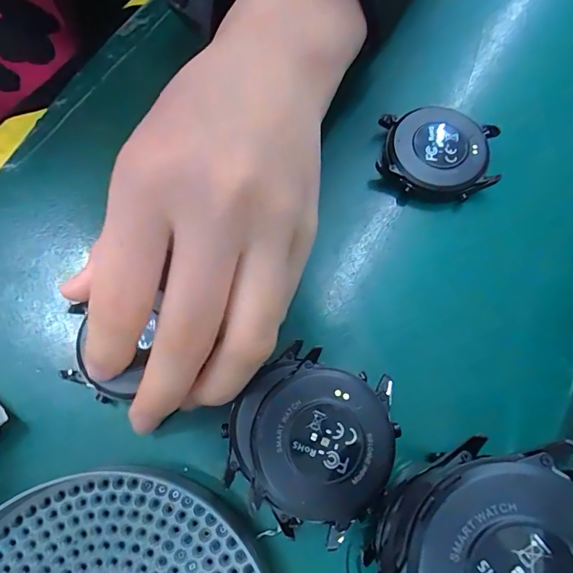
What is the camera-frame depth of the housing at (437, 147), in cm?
18.5
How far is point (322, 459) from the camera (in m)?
0.129
